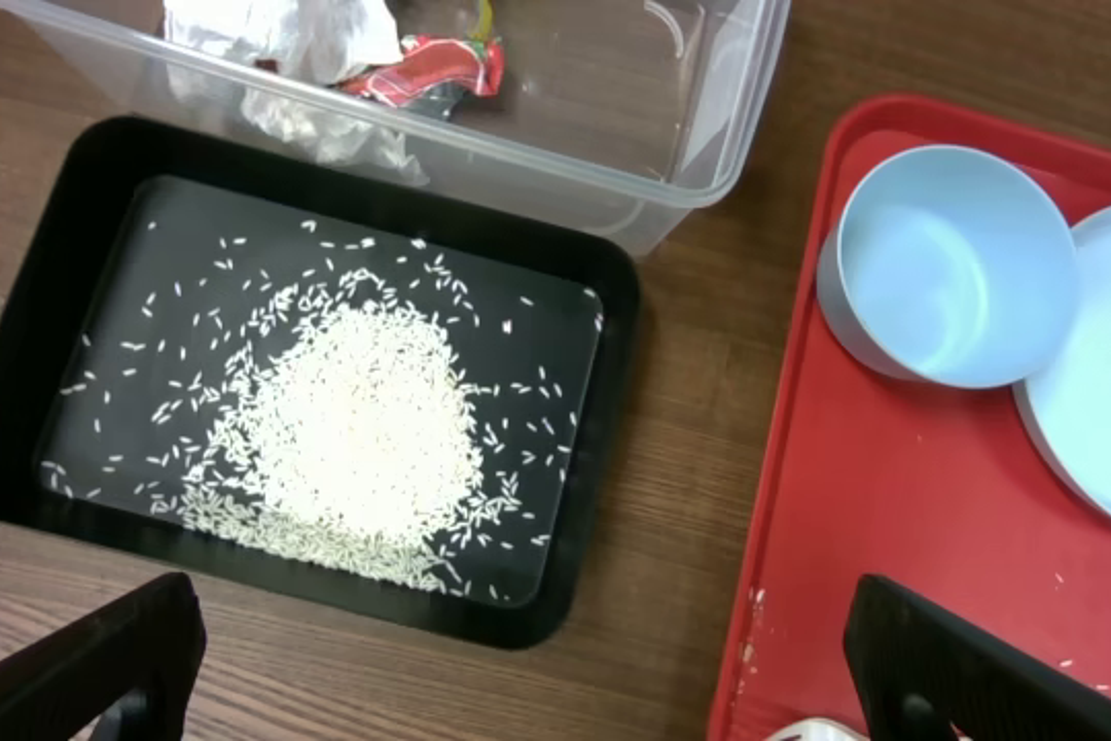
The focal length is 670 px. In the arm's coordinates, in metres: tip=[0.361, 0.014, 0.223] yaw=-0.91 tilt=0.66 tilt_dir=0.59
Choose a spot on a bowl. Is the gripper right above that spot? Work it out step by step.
Bowl: pixel (947, 266)
Where the gripper would land: (497, 537)
Offset right in the image ≈ 0.241 m
Offset up in the image ≈ 0.146 m
Image right, in the arm's axes = (cos(yaw), sin(yaw)) = (cos(-0.91), sin(-0.91)) = (0.614, -0.790)
Image up, in the arm's axes = (-sin(yaw), cos(yaw)) = (0.790, 0.614)
Move = offset right × image right + offset up × image up = 0.241 × (0.614, -0.790) + 0.146 × (0.790, 0.614) = (0.263, -0.101) m
Target = tip + move = (0.361, 0.014) + (0.263, -0.101) = (0.624, -0.087) m
Distance to move = √(0.263² + (-0.101)²) = 0.282 m
Lined up (within 0.02 m)? 0.282 ≥ 0.02, so no
